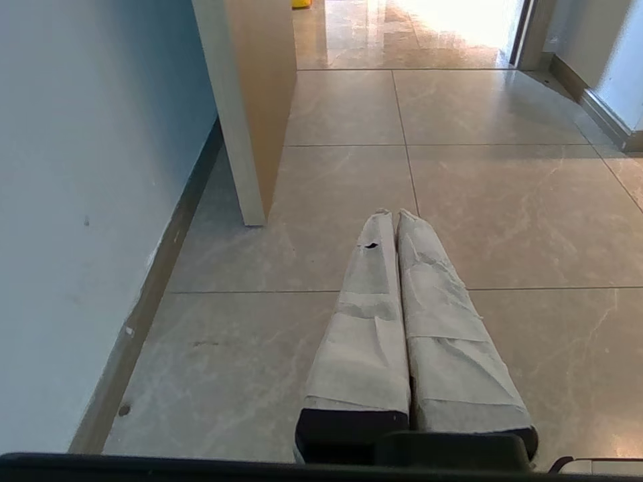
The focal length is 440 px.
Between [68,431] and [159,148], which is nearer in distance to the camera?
[68,431]

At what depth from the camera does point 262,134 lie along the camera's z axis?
1102 millimetres

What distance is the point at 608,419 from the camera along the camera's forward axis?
0.723m

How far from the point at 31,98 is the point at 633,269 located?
121.2cm

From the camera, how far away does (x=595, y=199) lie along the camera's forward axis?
3.831 ft

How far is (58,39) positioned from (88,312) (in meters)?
0.424

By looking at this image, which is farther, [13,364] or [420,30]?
[420,30]

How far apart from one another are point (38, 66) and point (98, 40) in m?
0.180

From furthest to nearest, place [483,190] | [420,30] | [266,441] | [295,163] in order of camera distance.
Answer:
[420,30] → [295,163] → [483,190] → [266,441]

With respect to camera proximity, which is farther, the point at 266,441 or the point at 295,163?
the point at 295,163

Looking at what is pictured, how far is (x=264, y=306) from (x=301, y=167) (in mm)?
539

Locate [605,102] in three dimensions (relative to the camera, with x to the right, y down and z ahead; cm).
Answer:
(98.8, -48.2, 144.4)

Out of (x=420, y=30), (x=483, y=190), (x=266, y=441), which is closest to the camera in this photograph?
(x=266, y=441)

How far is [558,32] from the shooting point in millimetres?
1729

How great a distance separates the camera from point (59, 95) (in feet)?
2.219

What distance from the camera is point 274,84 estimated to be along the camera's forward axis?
4.171 feet

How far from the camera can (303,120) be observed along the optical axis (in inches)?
61.38

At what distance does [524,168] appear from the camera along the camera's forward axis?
1.291 metres

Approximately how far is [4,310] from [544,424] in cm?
83.2

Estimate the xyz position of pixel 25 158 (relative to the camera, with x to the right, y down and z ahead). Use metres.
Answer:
(-0.391, -0.110, 0.604)

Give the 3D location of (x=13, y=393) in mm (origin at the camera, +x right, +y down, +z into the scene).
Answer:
(-393, 196, 577)

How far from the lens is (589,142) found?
139.1 cm

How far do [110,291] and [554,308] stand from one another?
0.894 m
